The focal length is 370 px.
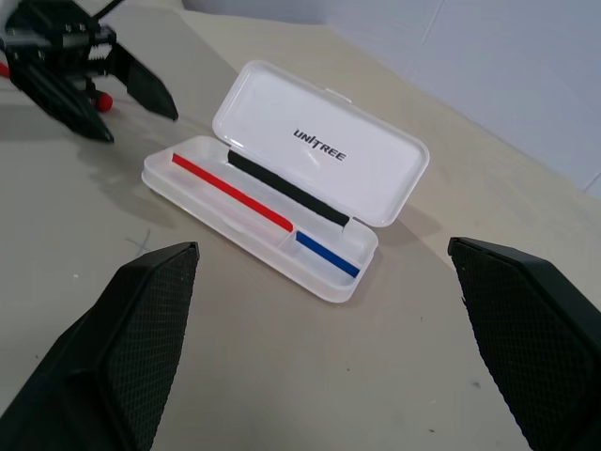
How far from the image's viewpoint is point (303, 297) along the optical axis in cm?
25.5

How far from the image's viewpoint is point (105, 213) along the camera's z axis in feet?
0.859

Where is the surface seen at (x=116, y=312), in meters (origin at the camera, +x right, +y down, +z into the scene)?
(-0.031, 0.015, 0.064)

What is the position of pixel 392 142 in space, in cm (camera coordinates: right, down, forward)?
(7.4, -6.4, 28.3)

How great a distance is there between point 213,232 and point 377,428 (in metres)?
0.170

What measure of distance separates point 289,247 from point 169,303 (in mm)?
208

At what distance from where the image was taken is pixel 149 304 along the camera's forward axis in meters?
0.070

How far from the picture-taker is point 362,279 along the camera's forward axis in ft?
0.939

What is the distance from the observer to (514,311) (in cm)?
7.3

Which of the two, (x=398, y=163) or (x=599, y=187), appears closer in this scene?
(x=398, y=163)

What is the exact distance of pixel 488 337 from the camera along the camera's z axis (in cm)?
8.3

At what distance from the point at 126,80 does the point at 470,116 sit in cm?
63.1

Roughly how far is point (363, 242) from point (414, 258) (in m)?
0.055

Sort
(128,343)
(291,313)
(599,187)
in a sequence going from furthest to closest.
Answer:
1. (599,187)
2. (291,313)
3. (128,343)

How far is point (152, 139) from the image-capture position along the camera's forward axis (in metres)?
0.350

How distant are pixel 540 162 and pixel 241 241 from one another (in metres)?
0.601

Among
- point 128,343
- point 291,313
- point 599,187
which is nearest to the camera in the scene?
point 128,343

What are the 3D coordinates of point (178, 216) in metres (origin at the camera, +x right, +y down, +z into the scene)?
(-0.089, -0.007, 0.282)

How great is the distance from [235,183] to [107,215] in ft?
0.349

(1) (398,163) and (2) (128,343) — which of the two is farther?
(1) (398,163)

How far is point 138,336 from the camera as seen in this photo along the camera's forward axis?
0.214 ft

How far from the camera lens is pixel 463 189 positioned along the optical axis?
1.536 ft

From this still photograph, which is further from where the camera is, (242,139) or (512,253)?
(242,139)
